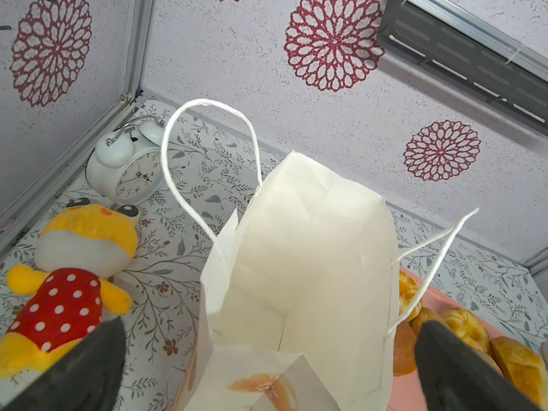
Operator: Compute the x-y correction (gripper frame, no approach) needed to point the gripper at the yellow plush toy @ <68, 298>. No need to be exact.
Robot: The alignment correction needed for the yellow plush toy @ <68, 298> in the gripper's own frame is 214 mm to the left and 189 mm down.
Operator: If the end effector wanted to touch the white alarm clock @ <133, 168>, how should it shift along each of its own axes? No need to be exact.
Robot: Shift 199 mm to the left, 134 mm down and 355 mm forward.
